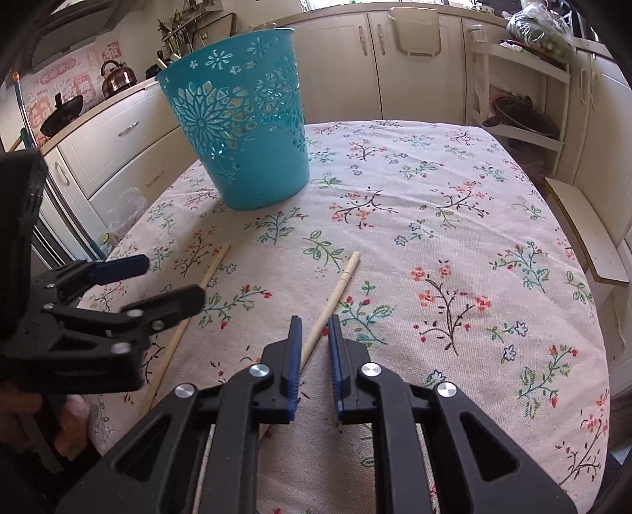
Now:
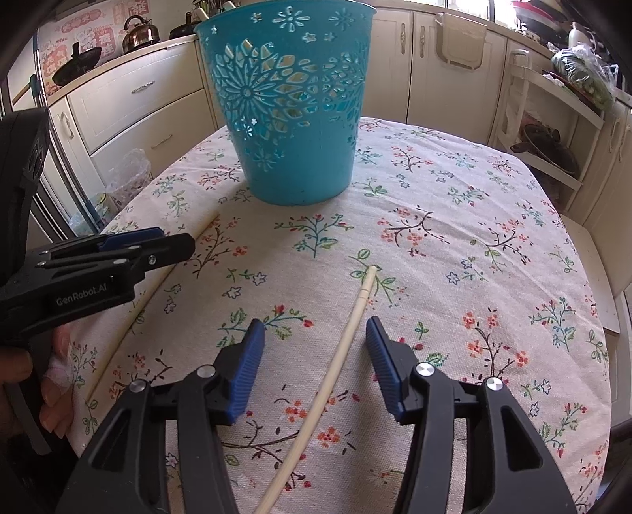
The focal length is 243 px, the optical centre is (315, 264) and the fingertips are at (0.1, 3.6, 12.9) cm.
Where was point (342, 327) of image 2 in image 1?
[295, 294]
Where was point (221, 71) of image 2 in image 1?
[180, 110]
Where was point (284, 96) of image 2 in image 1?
[228, 119]
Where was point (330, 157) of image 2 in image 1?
[279, 161]
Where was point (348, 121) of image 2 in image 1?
[288, 128]
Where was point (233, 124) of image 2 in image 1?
[198, 150]
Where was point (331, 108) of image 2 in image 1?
[269, 120]
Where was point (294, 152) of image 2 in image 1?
[248, 163]
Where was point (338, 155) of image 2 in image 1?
[287, 158]
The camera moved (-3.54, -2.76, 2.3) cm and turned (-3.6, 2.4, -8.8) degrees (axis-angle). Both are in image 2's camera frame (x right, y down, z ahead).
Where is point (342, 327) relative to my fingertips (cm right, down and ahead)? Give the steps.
Same point in image 1: (295, 294)
Lens distortion: small
With the camera's turn undone = (295, 294) rotated by (3.6, -2.4, 8.8) degrees = (282, 275)
Shift in x = 282 − 342 = -60 px
Pixels from centre = 282 − 315 = -33 px
Depth = (focal length × move right − pixels from centre × move ahead) / shift = (243 × (-3.54) − (-33) × 2.3) / (-60) = (-860.22 − (-75.9)) / (-60) = -784.32 / (-60) = 13.1 cm
Right of the camera = (x − centre x) × depth / focal length = (342 − 315) × 13.1 / 243 = 1.5 cm
Down from the camera = (y − centre y) × depth / focal length = (327 − 264) × 13.1 / 243 = 3.4 cm
From the fingertips = (right, down, depth) − fingertips = (1.5, 3.4, 13.1) − (0.1, 3.6, 12.9) = (1.4, -0.2, 0.2) cm
Between the fingers? yes
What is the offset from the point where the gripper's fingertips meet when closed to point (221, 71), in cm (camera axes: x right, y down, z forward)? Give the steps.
Same point in image 1: (180, 110)
Lens distortion: too large to triangulate
Depth ≈ 11.1 cm
Right of the camera ≈ -6.1 cm
Down from the camera ≈ -12.5 cm
From the fingertips = (right, down, depth) − fingertips = (-6.1, -12.5, 11.1) − (0.1, 3.6, 12.9) = (-6.2, -16.1, -1.8) cm
Between the fingers? no
